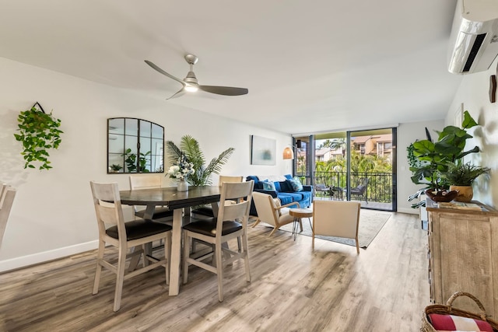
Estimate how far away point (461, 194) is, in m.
1.824
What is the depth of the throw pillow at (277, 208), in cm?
361.6
